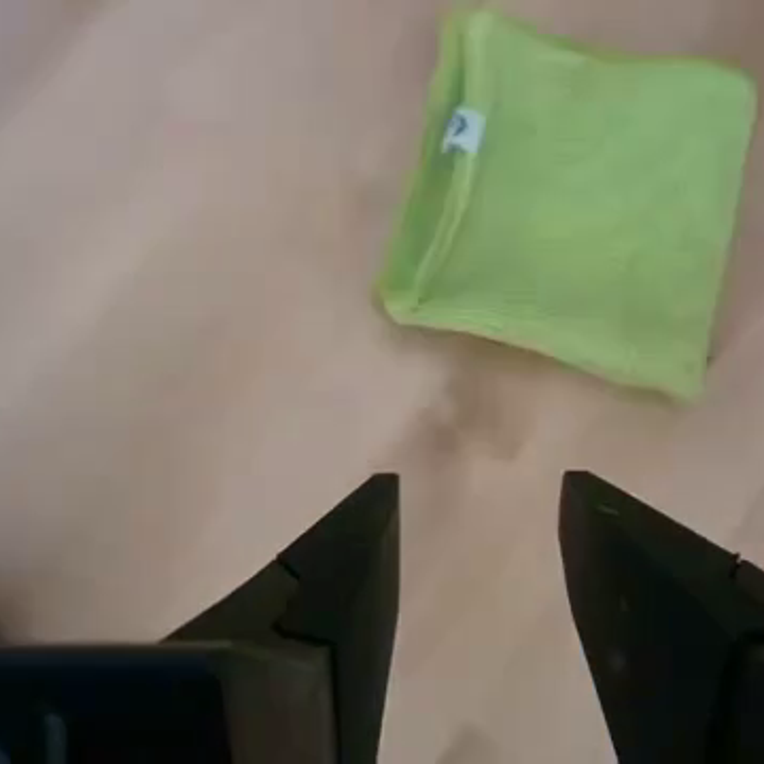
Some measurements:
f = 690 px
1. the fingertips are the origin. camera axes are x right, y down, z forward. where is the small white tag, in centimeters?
(1.6, -13.3, 19.5)
